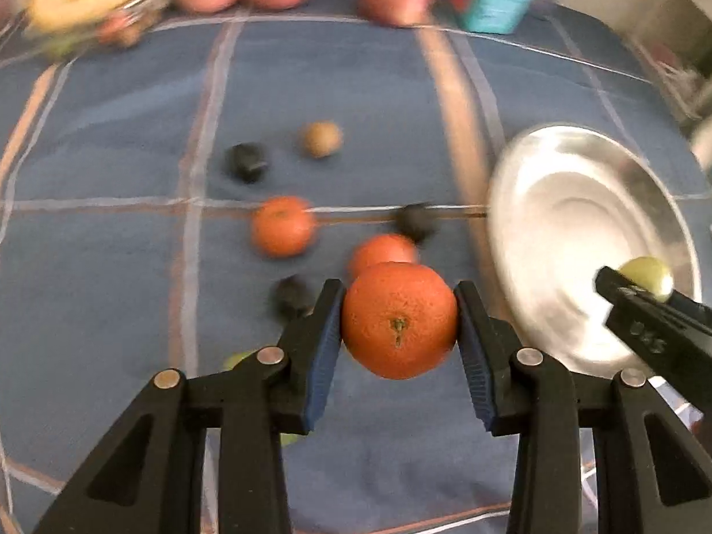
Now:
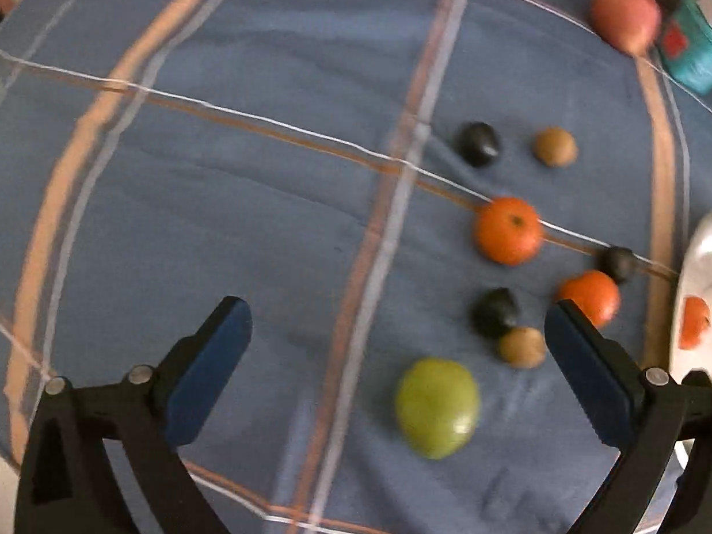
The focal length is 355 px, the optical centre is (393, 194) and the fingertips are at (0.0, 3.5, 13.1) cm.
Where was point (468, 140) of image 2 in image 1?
[238, 163]
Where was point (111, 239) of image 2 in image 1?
[14, 333]
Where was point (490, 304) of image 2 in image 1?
[281, 295]
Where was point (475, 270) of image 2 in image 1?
[267, 269]
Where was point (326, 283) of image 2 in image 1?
[154, 318]
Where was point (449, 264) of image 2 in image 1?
[245, 271]
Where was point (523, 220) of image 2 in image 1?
[286, 213]
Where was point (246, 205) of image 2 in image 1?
[90, 273]
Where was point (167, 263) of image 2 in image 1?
[52, 338]
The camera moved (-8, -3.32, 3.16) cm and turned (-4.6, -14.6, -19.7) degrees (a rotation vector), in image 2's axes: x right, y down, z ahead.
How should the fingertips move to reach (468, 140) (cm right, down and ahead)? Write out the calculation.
In image 1: (238, 163)
Lens distortion: too large to triangulate
Depth ≈ 21.0 cm
Right of the camera = (x - centre x) · depth / focal length = (468 - 393) · 21.0 / 355 = 4.4 cm
Down from the camera = (y - centre y) · depth / focal length = (140 - 194) · 21.0 / 355 = -3.2 cm
Offset = (right, down, depth) - fingertips = (4.4, -3.2, 21.0) - (0.0, 3.5, 13.1) = (4.4, -6.7, 7.9) cm
Between the fingers? no
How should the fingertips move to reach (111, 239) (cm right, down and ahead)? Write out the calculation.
In image 1: (14, 333)
Lens distortion: too large to triangulate
Depth ≈ 17.1 cm
Right of the camera ≈ -17.9 cm
Down from the camera ≈ 2.8 cm
Offset = (right, down, depth) - fingertips = (-17.9, 2.8, 17.1) - (0.0, 3.5, 13.1) = (-17.9, -0.7, 4.0) cm
Between the fingers? no
